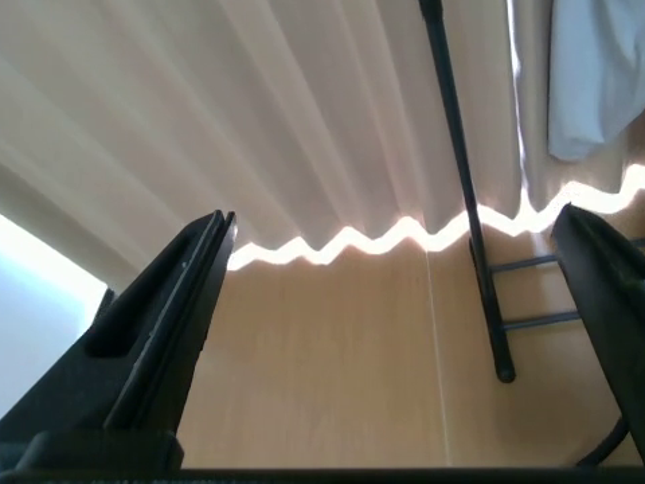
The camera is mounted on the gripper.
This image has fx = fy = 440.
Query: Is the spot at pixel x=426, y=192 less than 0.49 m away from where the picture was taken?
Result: no
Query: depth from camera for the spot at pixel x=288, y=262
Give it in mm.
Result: around 1430 mm
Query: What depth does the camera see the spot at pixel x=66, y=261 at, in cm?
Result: around 152.3 cm
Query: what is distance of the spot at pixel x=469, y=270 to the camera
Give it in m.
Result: around 1.157 m
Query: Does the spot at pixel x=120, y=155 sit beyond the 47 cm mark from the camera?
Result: yes
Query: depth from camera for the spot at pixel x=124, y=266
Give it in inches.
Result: around 62.3 in
